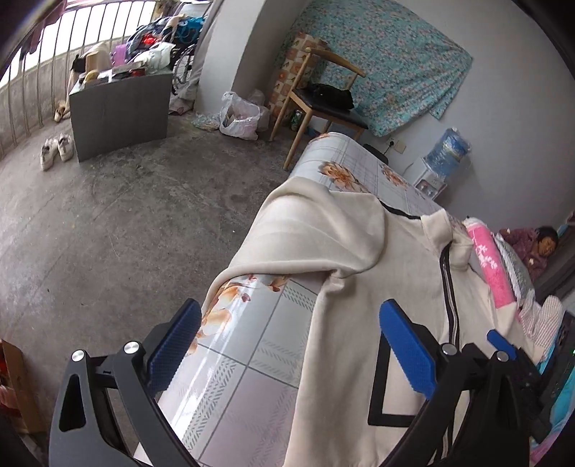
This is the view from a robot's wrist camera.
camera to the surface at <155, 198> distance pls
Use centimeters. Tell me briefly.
Approximately 78.0 centimeters.

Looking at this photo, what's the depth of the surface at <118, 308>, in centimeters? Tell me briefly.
The depth is 50.4 centimeters.

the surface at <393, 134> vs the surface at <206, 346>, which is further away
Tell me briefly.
The surface at <393, 134>.

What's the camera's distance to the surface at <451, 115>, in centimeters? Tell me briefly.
It's roughly 117.6 centimeters from the lens.

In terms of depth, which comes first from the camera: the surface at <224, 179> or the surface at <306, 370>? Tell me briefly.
That would be the surface at <306, 370>.

